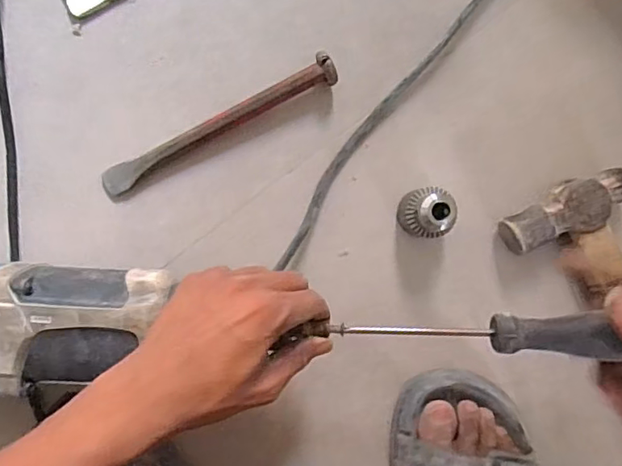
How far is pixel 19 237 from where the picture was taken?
1.412 ft

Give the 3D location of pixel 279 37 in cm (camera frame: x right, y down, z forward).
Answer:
(-2.6, -16.2, 45.2)

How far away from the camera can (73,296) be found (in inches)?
13.73

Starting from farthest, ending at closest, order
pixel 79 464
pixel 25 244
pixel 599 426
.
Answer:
1. pixel 599 426
2. pixel 25 244
3. pixel 79 464

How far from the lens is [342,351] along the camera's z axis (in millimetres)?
457

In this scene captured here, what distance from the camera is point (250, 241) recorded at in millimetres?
446

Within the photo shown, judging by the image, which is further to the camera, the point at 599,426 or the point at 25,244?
the point at 599,426

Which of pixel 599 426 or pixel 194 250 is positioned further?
pixel 599 426

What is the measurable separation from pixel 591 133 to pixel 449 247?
0.497 feet

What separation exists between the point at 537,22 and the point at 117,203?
0.374 metres

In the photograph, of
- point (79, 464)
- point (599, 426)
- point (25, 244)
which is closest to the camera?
point (79, 464)

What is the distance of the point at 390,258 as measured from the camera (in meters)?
0.465

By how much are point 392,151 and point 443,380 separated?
7.45 inches

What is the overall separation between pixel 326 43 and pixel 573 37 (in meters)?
0.204

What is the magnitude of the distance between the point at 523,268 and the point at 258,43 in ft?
0.950

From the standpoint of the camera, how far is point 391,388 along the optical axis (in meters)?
0.468

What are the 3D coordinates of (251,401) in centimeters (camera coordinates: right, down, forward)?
(-3.5, 9.8, 31.8)

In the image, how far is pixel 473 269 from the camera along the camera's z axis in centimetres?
47.7

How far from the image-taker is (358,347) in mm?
461

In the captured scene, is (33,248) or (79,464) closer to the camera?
(79,464)

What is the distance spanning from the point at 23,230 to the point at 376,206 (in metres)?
0.290

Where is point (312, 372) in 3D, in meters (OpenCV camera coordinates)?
(0.001, 0.115, 0.449)

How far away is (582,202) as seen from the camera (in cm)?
44.3
